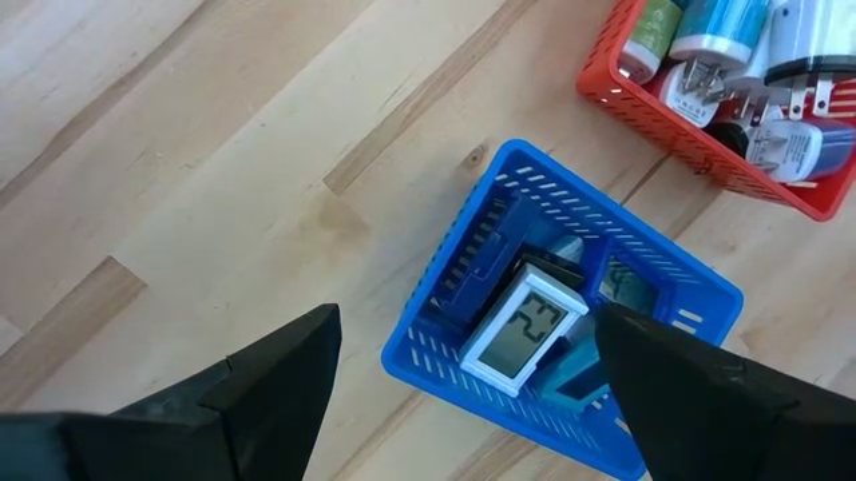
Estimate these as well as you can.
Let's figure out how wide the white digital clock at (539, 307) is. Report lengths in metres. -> 0.036
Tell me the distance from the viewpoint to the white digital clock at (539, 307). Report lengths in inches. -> 8.3
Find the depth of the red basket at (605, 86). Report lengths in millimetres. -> 207
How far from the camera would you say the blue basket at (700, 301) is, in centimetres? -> 22.9
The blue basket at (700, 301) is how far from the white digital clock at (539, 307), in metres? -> 0.092
